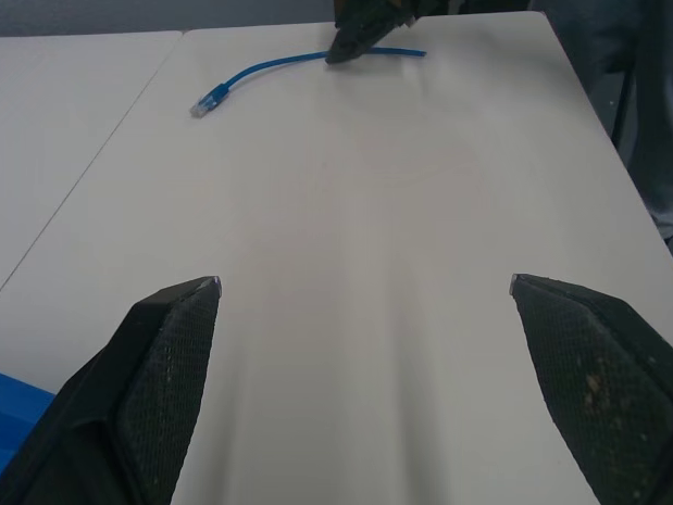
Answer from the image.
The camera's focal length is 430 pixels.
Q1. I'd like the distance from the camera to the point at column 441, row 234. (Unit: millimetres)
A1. 267

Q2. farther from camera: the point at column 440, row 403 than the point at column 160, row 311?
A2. yes

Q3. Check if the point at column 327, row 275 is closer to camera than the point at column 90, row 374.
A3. no

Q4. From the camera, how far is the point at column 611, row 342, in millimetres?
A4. 68

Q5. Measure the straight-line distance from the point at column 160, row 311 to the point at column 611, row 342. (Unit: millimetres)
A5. 75

